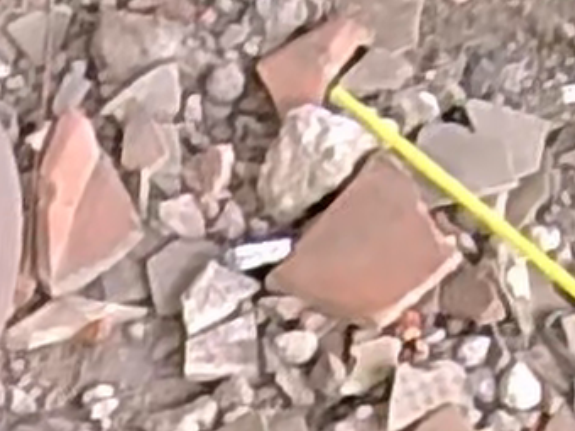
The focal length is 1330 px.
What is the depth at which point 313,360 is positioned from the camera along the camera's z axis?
25.20 inches

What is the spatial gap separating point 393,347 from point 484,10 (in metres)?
0.236

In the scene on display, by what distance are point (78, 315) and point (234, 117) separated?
0.451ft

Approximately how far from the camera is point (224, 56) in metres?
0.751

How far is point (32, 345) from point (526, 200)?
257 mm

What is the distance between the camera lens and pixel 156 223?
0.704 metres

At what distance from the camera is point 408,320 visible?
0.641m

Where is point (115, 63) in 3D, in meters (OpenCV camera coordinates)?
(-0.096, -0.086, 0.757)

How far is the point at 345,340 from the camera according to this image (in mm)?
641

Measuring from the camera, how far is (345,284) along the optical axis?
0.654m

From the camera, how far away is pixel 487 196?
2.223 ft

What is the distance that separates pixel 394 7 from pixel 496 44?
0.219 feet

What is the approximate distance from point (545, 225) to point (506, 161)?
41 mm

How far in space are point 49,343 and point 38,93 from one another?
16.8 cm

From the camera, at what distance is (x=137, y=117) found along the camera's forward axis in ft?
2.436

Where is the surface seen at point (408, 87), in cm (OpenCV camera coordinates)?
(6.7, -7.1, 73.4)

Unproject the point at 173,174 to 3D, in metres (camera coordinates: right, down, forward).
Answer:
(-0.060, -0.022, 0.714)

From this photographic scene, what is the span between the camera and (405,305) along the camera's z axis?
64.2 centimetres
